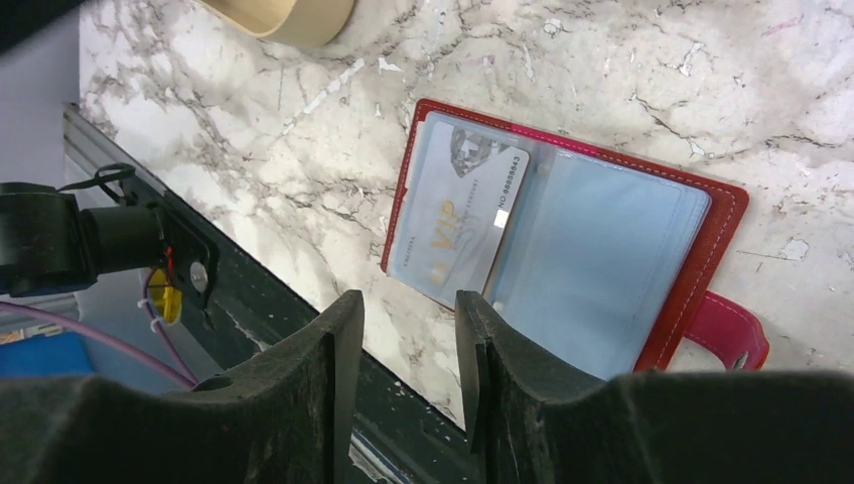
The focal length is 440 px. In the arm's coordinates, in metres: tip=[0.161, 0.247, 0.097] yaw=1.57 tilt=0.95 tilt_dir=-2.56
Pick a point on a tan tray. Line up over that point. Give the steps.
Tan tray: pixel (294, 22)
Spot straight below the gripper: (511, 266)
Gap right in the image ≈ -0.117 m
Gap up in the image ≈ 0.129 m
Image right, in the arm's axes = (cos(yaw), sin(yaw)) = (cos(1.57), sin(1.57)) = (0.001, 1.000)
Image up, in the arm's axes = (-sin(yaw), cos(yaw)) = (-1.000, 0.001)
Move = gap right × image right + gap up × image up = -0.117 × (0.001, 1.000) + 0.129 × (-1.000, 0.001) = (-0.129, -0.117) m
New position = tip + move = (0.161, 0.247) + (-0.129, -0.117) = (0.032, 0.130) m
Length of the move = √((-0.129)² + (-0.117)²) = 0.174 m
Lined up before moving (within 0.02 m)? 0.174 ≥ 0.02, so no
